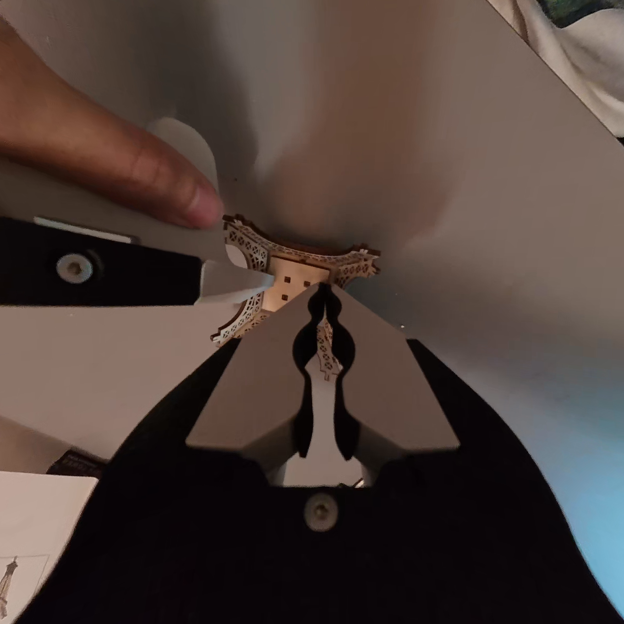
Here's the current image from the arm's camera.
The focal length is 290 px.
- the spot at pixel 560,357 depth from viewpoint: 172 millimeters
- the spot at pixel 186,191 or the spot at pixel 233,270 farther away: the spot at pixel 233,270
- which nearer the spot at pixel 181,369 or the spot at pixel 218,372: the spot at pixel 218,372
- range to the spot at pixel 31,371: 217 millimeters
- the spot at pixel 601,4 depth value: 112 millimeters
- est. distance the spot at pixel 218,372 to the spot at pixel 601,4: 203 millimeters
